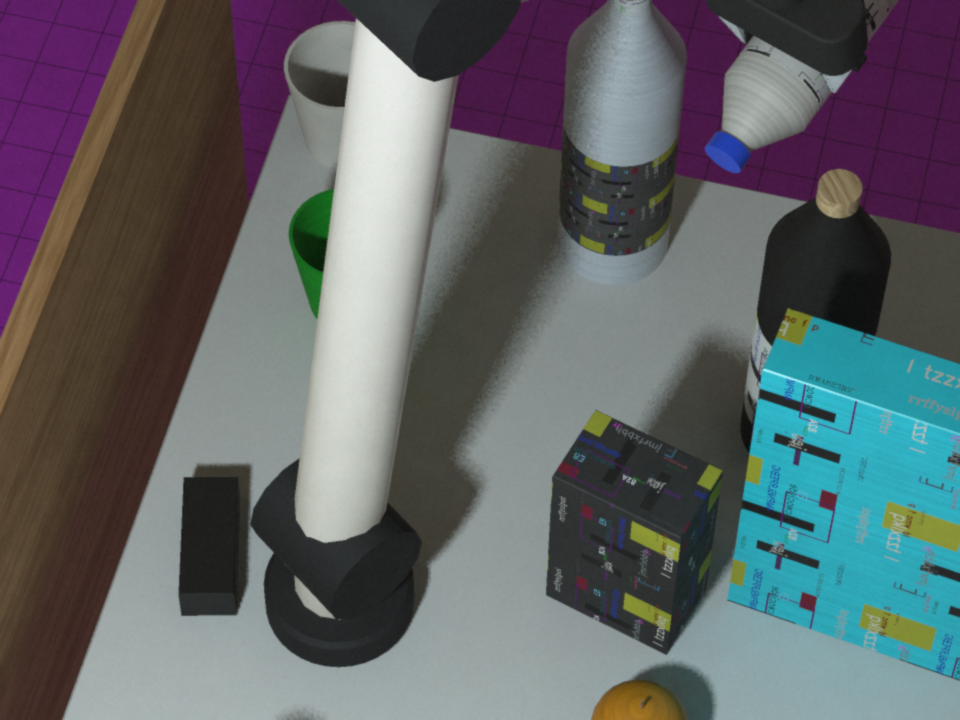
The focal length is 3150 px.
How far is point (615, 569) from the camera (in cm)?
223.8
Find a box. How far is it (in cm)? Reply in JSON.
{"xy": [631, 531], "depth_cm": 218.4}
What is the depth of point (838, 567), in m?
2.23
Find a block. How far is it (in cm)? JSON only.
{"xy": [209, 546], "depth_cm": 230.7}
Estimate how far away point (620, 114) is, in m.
2.30
